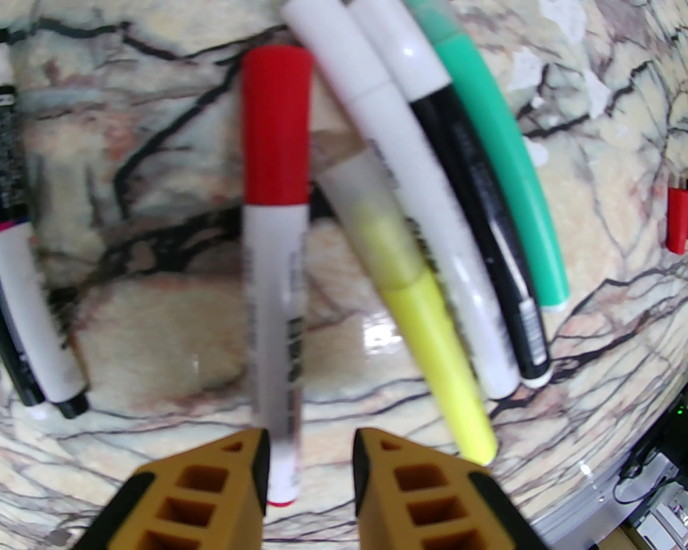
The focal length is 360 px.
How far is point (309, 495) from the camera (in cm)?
12.5
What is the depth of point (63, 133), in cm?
7.9
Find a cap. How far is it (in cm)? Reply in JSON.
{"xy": [278, 73], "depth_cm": 7.2}
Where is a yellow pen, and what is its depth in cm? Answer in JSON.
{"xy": [357, 188], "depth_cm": 8.7}
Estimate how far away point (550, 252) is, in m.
0.095
